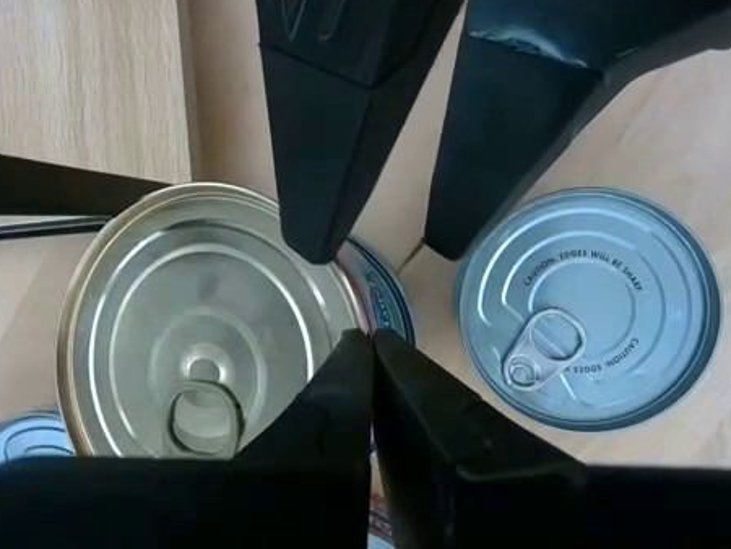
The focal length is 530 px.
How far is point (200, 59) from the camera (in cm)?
23.3
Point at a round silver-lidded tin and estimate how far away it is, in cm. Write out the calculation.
Location: (587, 286)
Edge pixels: (495, 393), (685, 228)
Size in the image = √((685 − 495)² + (393 − 228)²) = 252 px
Actual size ≈ 8.7 cm
Distance from the camera = focal length × actual size ÷ size in the image = 530 × 8.7 ÷ 252 = 18.3 cm
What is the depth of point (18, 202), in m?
0.096
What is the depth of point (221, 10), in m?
0.230
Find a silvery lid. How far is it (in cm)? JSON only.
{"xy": [208, 319], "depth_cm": 11.6}
